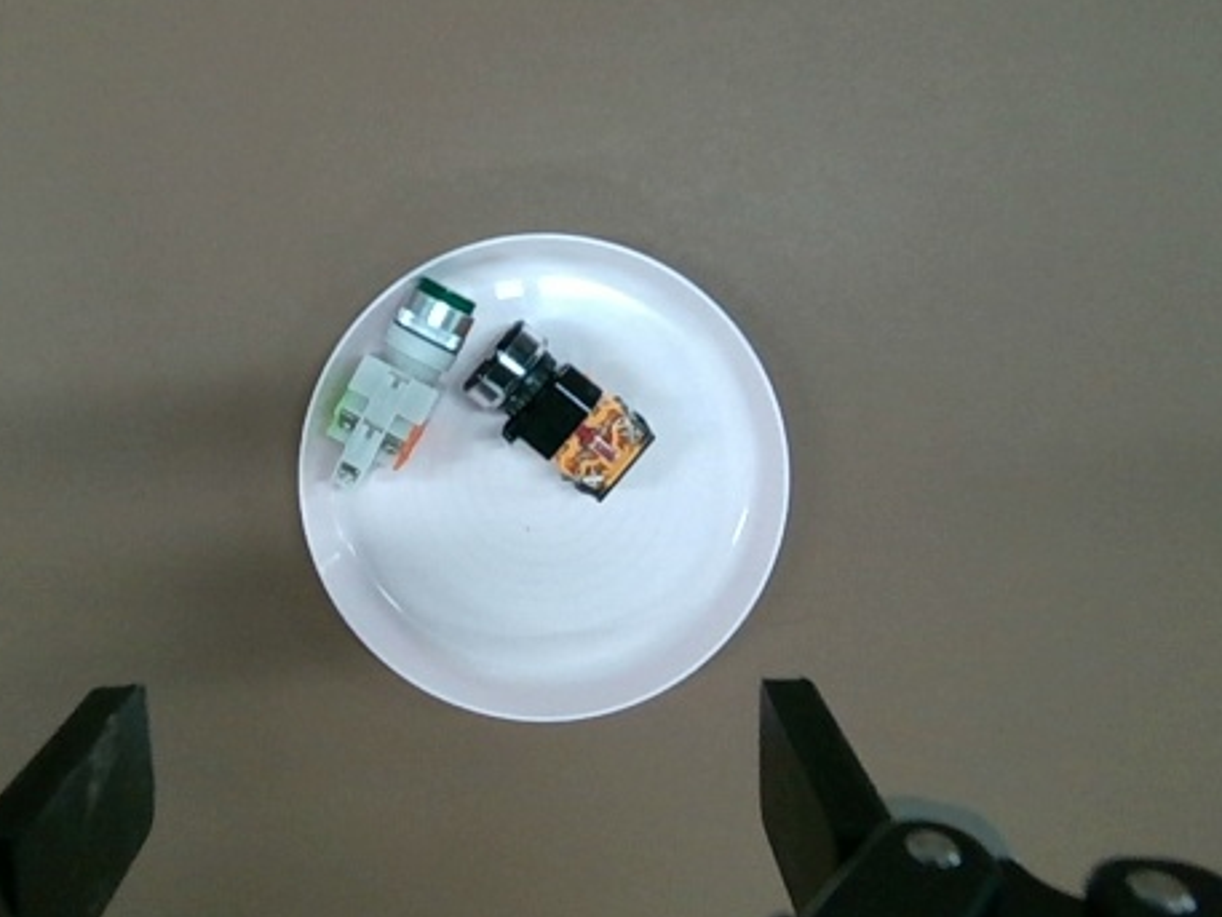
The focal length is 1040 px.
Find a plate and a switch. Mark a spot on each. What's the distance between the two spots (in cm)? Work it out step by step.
Plate: pixel (544, 616), depth ≈ 40.6 cm
Switch: pixel (565, 418), depth ≈ 37.5 cm
Difference across the image ≈ 8.1 cm
Depth difference = 40.6 − 37.5 = 3.1 cm
Distance = √(difference across the image² + depth difference²) = √(8.1² + 3.1²) = 8.7 cm
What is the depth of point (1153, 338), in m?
0.400
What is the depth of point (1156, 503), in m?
0.402
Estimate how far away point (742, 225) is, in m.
0.401
